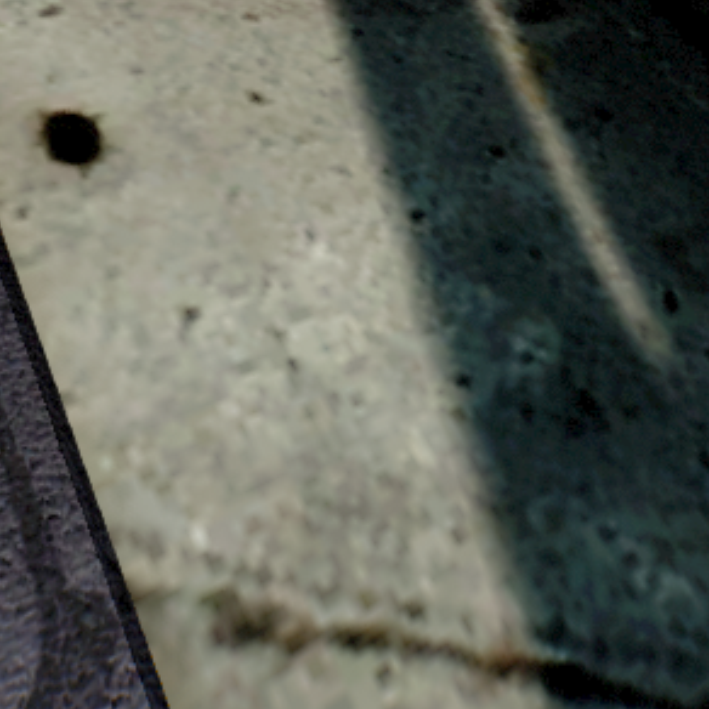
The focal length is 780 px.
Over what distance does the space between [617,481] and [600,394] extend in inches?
7.9

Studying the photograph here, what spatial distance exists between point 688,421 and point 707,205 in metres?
0.74

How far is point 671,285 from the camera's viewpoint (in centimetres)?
204

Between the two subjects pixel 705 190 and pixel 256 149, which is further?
pixel 705 190

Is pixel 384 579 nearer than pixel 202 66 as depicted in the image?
Yes

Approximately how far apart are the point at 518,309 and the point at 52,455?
1071 millimetres

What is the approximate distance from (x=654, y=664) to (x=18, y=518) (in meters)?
1.18

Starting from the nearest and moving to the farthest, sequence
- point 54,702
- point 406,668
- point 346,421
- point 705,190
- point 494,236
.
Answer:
point 54,702 < point 406,668 < point 346,421 < point 494,236 < point 705,190

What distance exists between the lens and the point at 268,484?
1.54 metres

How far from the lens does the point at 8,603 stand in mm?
1297

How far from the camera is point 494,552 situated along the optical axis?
1.60 meters

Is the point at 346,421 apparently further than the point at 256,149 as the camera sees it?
No

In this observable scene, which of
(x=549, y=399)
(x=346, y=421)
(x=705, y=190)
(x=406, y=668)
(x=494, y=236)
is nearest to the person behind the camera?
(x=406, y=668)

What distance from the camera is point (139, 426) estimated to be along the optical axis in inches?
59.8

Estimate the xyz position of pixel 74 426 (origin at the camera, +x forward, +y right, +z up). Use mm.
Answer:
(1486, -519, -120)

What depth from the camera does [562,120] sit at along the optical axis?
224 centimetres

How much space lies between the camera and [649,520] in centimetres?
172

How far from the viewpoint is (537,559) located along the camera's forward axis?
1614 mm

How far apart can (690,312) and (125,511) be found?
145 centimetres

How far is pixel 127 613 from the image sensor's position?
1350mm

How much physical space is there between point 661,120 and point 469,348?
1161 mm

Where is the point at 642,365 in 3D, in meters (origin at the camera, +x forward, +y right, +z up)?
(1.90, 0.69, -0.01)

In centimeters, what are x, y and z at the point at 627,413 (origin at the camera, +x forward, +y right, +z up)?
(182, 62, -12)
